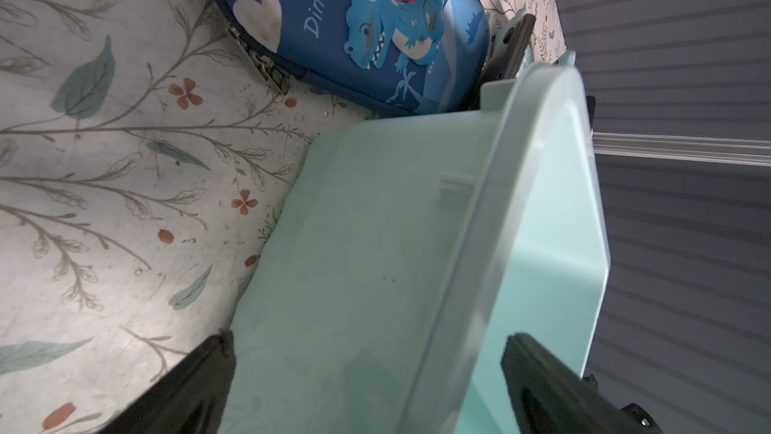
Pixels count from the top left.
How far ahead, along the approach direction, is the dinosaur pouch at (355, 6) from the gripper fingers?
4.9in.

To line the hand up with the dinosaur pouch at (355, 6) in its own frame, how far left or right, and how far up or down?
0.2in left, then 3.9in up.

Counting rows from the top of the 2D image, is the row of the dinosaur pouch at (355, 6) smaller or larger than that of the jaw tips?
Smaller.

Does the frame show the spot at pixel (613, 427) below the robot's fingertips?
Yes.

